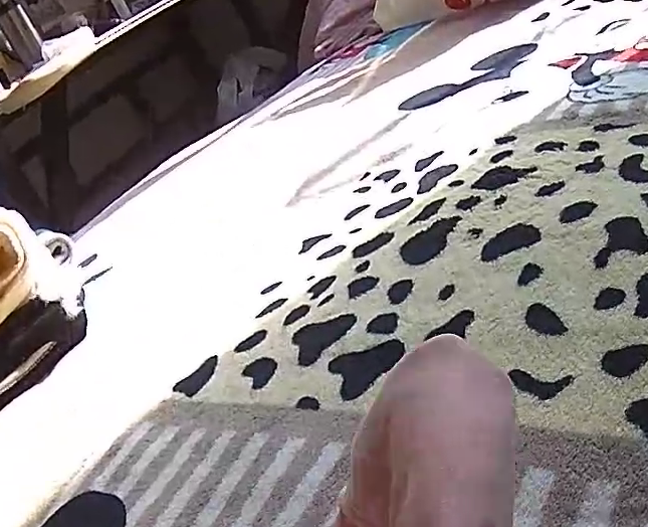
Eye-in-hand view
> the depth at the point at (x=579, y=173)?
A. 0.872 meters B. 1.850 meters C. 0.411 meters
C
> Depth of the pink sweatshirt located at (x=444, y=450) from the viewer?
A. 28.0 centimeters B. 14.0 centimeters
B
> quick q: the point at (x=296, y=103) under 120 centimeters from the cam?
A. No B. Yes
B
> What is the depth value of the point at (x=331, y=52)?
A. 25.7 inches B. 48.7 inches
B
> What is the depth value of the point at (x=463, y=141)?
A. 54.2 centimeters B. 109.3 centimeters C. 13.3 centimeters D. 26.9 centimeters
A
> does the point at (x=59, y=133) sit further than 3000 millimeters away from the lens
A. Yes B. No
B
